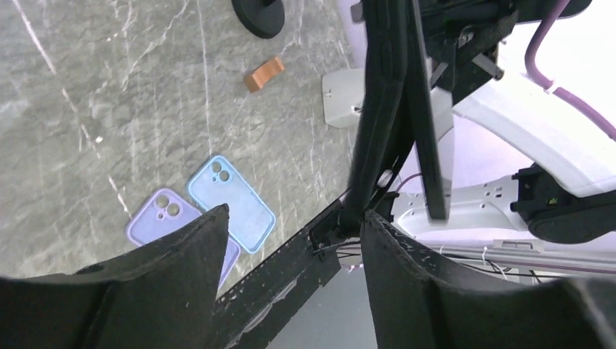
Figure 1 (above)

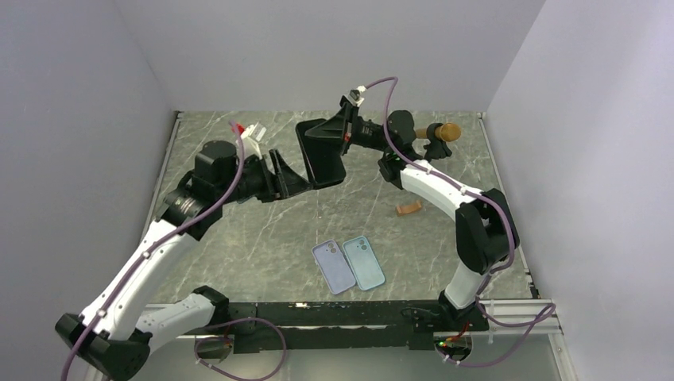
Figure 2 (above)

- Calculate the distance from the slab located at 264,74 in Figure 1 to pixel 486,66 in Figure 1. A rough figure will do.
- 0.36 metres
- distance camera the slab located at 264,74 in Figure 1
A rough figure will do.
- 0.52 metres
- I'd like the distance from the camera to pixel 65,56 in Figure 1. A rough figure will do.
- 0.34 metres
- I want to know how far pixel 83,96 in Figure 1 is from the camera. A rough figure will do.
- 0.35 metres
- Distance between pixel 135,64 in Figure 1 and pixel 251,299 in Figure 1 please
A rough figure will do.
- 0.37 metres
